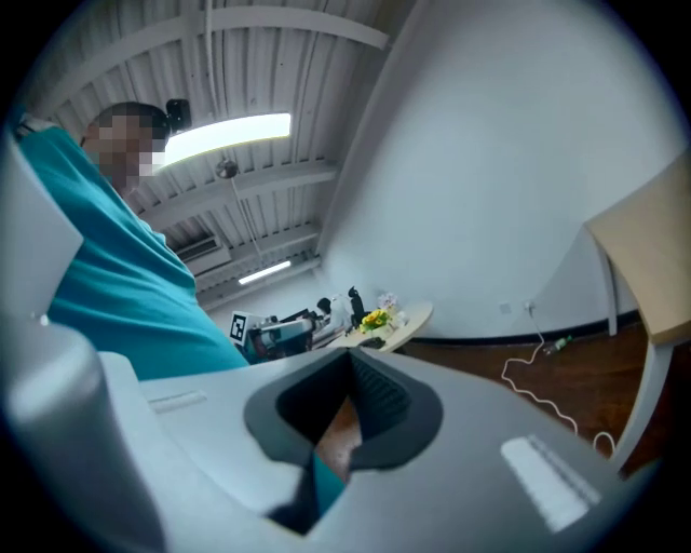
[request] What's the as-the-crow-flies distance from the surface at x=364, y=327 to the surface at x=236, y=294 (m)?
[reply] 3.61 m
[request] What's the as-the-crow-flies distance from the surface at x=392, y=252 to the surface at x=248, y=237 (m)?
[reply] 2.43 m
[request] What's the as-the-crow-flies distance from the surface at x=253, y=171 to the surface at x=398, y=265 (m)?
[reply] 1.98 m
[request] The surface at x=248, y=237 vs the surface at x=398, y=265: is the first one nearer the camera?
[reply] Nope
